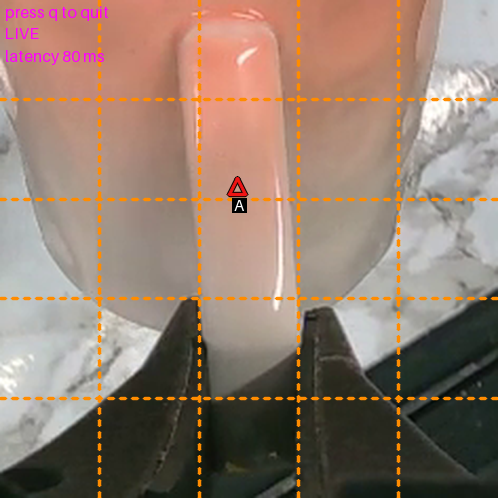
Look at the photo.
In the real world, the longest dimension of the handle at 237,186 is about 0.05m.
